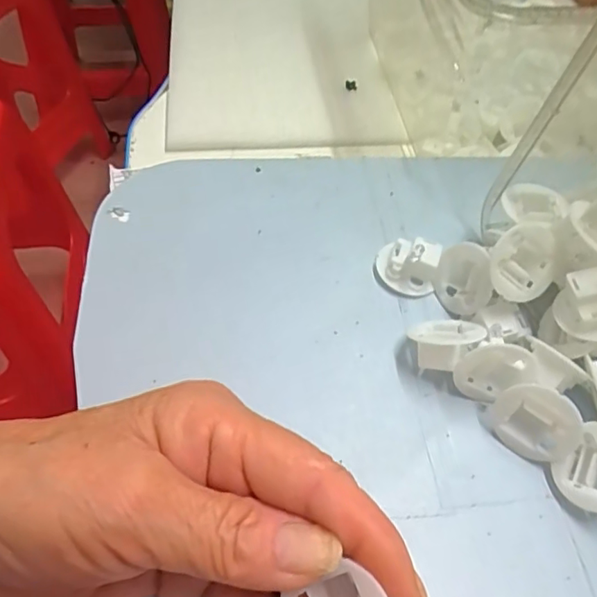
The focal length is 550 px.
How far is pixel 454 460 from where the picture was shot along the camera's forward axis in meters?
0.221

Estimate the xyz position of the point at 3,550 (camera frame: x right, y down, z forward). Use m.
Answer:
(-0.075, 0.064, 0.138)

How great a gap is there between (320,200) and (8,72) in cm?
138.0

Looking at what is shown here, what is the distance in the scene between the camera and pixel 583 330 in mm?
225

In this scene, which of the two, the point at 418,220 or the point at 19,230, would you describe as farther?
the point at 19,230

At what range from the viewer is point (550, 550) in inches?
7.99

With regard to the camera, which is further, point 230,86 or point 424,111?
point 230,86

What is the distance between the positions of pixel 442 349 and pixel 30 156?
2.917 feet

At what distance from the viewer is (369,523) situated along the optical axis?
5.85 inches

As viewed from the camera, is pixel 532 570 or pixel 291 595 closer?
pixel 291 595

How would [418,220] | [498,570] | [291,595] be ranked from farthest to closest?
1. [418,220]
2. [498,570]
3. [291,595]

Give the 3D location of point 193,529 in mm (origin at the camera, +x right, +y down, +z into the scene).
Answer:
(-27, 60, 141)

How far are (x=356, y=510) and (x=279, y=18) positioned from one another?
537mm

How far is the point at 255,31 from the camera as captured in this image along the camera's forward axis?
55.2 cm

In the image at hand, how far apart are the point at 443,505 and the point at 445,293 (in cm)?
10.1

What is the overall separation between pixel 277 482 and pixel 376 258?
0.151 metres

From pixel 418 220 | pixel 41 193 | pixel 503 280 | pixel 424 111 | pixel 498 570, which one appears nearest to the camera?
pixel 498 570

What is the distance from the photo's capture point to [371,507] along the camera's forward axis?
15.2cm

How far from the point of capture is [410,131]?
0.457m

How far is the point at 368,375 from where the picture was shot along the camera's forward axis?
0.245 m

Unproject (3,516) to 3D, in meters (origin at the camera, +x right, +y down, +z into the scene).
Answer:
(-0.075, 0.055, 0.138)

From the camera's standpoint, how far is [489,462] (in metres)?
0.222

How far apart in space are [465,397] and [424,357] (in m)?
0.026
